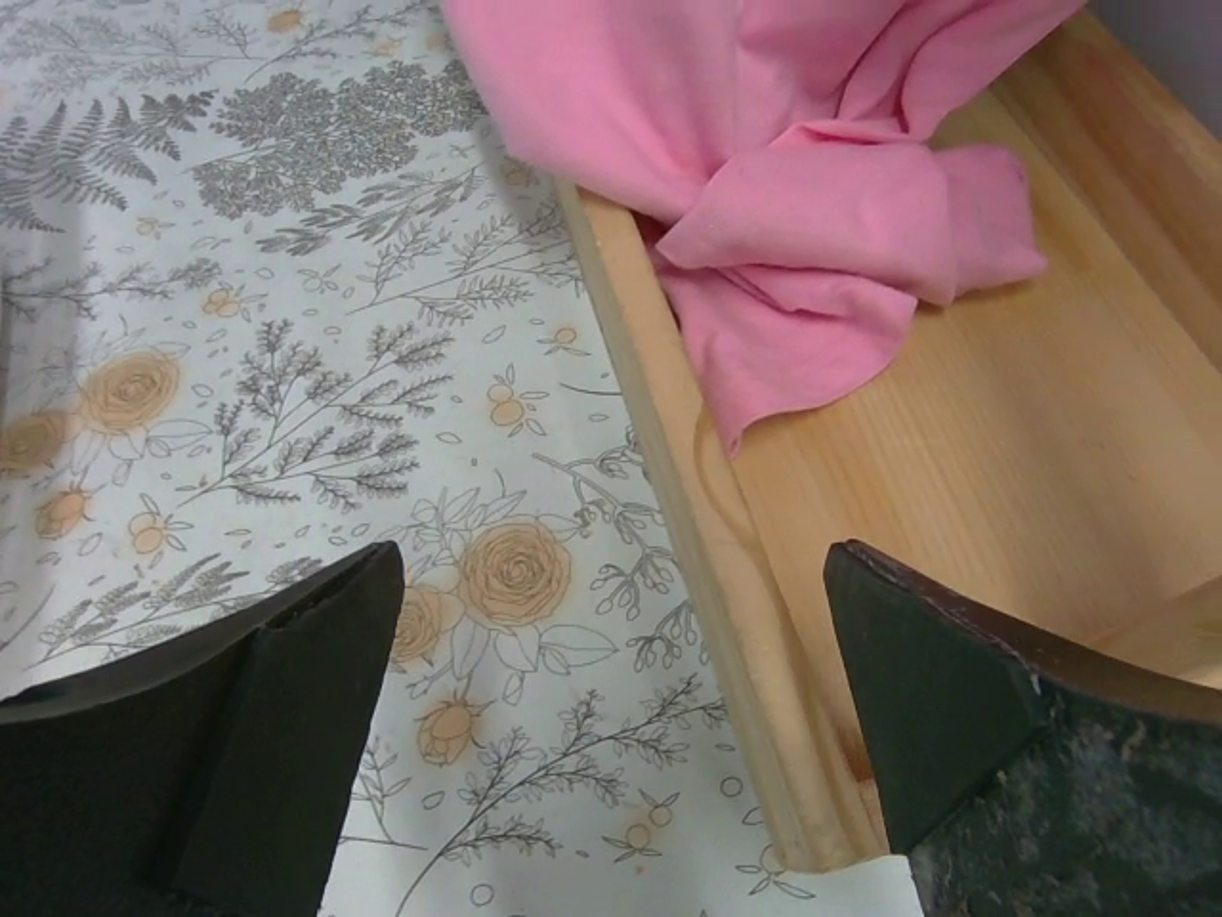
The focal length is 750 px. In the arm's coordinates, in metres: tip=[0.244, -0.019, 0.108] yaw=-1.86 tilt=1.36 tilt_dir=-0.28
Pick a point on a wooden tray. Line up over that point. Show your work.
Wooden tray: pixel (1033, 457)
Spot straight below the gripper: (628, 679)
Offset right in the picture ≈ 0.148 m
Offset up in the picture ≈ 0.077 m
Picture right, in the arm's axes = (cos(yaw), sin(yaw)) = (cos(-1.86), sin(-1.86)) = (-0.285, -0.958)
Picture up, in the arm's axes = (-sin(yaw), cos(yaw)) = (0.958, -0.285)
Move = offset right × picture right + offset up × picture up = 0.148 × (-0.285, -0.958) + 0.077 × (0.958, -0.285) = (0.032, -0.164) m
New position = tip + move = (0.244, -0.019) + (0.032, -0.164) = (0.276, -0.183) m
Distance to move = √(0.032² + (-0.164)²) = 0.167 m
Lined up to begin with (within 0.02 m)? 0.167 ≥ 0.02, so no
